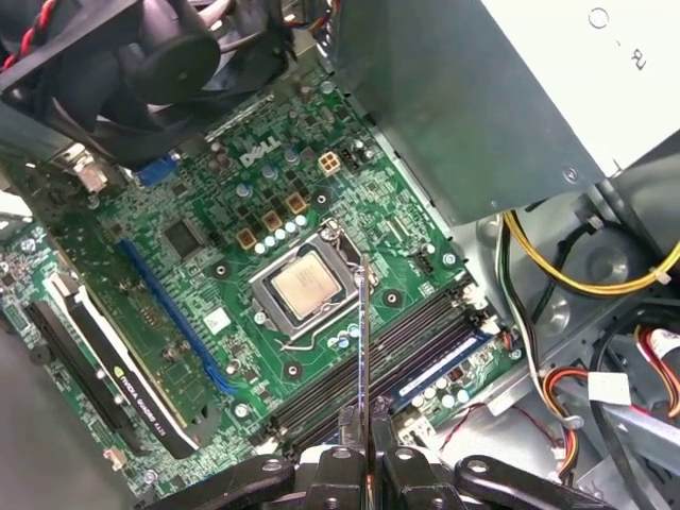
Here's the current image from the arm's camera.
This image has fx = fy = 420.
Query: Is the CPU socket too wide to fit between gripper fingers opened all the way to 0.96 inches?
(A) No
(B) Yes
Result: (B)
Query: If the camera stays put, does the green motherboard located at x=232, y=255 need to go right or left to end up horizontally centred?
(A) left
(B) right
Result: (B)
